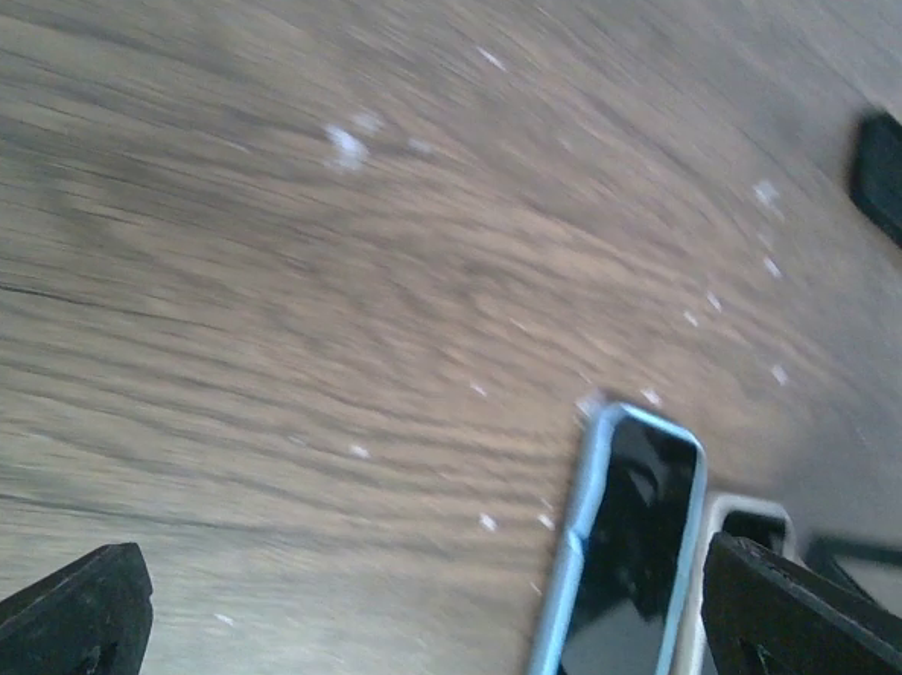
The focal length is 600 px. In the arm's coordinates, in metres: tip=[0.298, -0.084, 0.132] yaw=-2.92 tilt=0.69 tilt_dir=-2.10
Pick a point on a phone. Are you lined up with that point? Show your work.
Phone: pixel (619, 581)
Going straight down, the gripper lands at: (246, 478)
Offset right in the image ≈ 0.169 m
Offset up in the image ≈ -0.061 m
Image right, in the arm's axes = (cos(yaw), sin(yaw)) = (cos(-2.92), sin(-2.92)) = (-0.976, -0.220)
Image up, in the arm's axes = (-sin(yaw), cos(yaw)) = (0.220, -0.976)
Move = offset right × image right + offset up × image up = 0.169 × (-0.976, -0.220) + (-0.061) × (0.220, -0.976) = (-0.178, 0.022) m
New position = tip + move = (0.298, -0.084) + (-0.178, 0.022) = (0.120, -0.062) m
Length of the move = √((-0.178)² + 0.022²) = 0.179 m
Lined up (within 0.02 m)? 0.179 ≥ 0.02, so no
